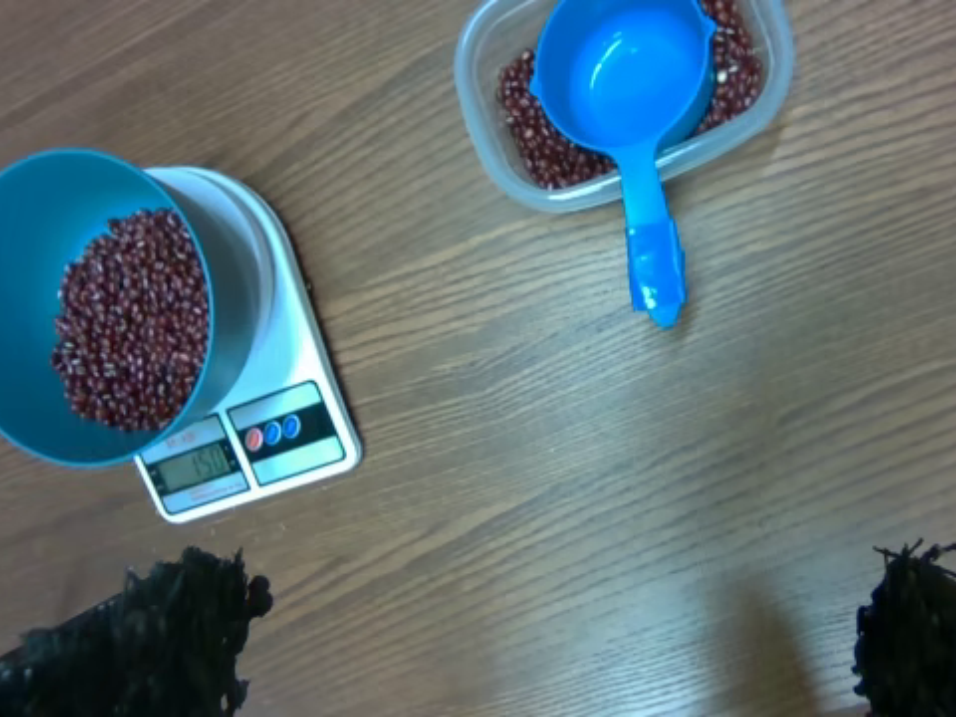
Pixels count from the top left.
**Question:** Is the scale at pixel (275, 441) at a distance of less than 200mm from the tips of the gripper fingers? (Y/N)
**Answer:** N

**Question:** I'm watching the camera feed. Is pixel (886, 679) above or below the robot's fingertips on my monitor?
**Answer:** Below

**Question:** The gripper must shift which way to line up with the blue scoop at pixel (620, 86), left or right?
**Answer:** Right

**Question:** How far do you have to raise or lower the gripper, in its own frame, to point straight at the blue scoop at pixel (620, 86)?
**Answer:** 59mm up

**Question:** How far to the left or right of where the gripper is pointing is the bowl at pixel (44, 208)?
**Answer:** 300mm left

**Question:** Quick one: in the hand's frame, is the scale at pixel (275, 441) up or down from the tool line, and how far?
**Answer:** 152mm down

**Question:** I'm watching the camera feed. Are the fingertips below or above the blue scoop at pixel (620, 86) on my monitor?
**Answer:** Below

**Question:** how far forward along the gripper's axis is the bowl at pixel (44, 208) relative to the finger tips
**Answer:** Approx. 294mm

